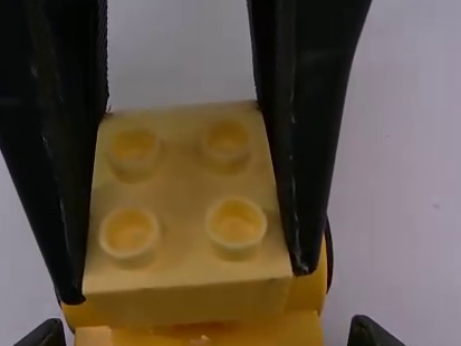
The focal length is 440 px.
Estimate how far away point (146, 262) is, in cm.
7.3
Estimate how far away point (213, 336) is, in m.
0.09
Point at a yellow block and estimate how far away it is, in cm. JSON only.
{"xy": [186, 250], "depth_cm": 7.4}
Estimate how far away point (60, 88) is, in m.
0.07
